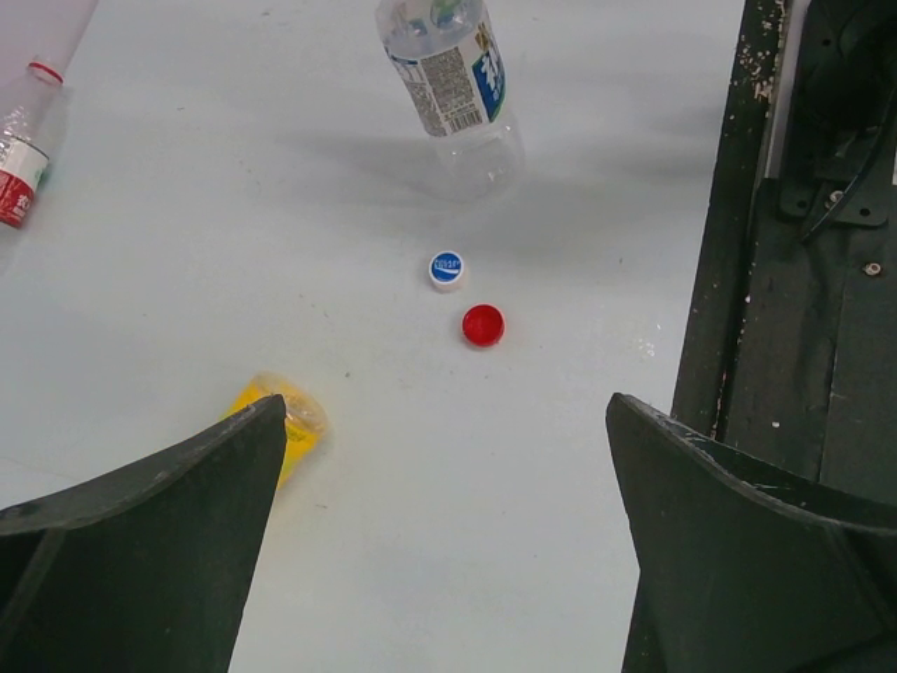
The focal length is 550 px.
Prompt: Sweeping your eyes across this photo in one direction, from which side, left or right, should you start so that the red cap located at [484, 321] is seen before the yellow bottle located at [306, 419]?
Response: right

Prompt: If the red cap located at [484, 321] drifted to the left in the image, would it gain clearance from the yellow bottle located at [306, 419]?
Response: no

